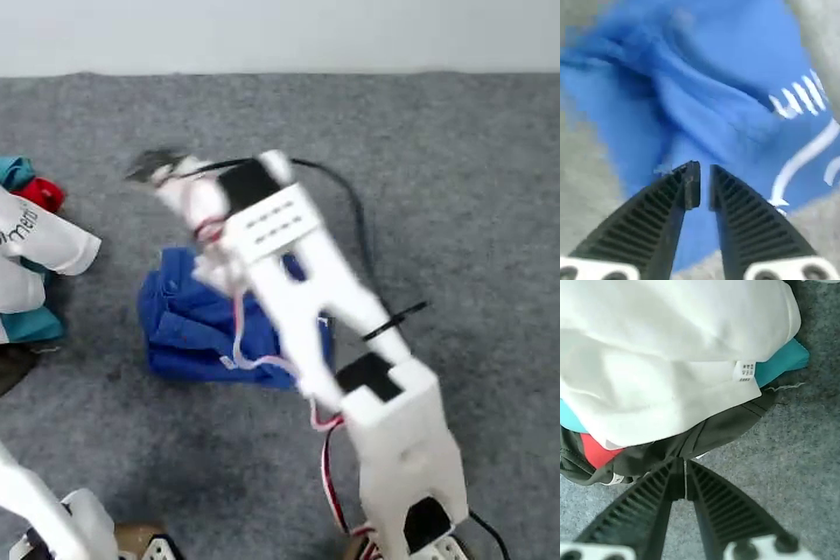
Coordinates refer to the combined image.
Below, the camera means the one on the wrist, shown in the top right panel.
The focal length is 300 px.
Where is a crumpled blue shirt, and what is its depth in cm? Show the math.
Pixel: (701, 81)
Endpoints: (606, 144), (799, 44)
Size in the image = sqrt((799 - 606)^2 + (144 - 44)^2) = 217 px
Real size ≈ 14.1 cm
Depth = focal length * real size / size in the image = 300 * 14.1 / 217 = 19.5 cm
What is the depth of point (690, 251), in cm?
23.3
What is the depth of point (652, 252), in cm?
8.2
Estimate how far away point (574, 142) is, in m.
0.20
